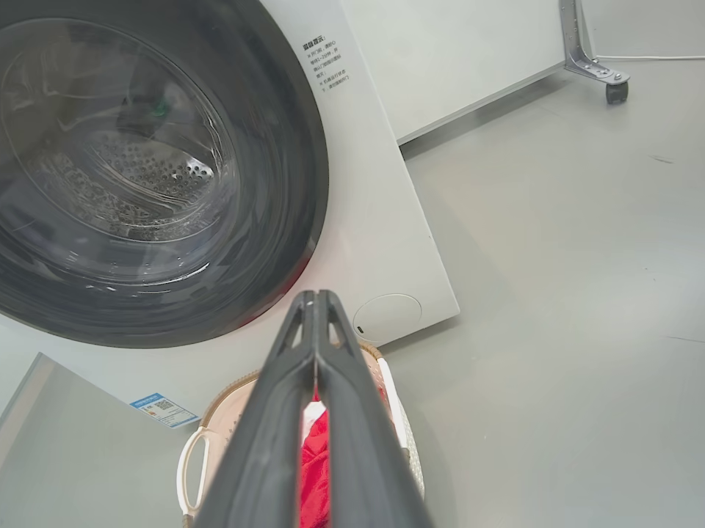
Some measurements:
Of the laundry basket located at (228, 400) and pixel (547, 209), the more distant from the viewpoint is pixel (547, 209).
The distance separating pixel (452, 350) and the laundry basket located at (228, 400) is roughly 37 cm.
From where the picture was taken, pixel (277, 240) is about 44 cm away.
Pixel (156, 509) appears at a camera distance of 62 cm.
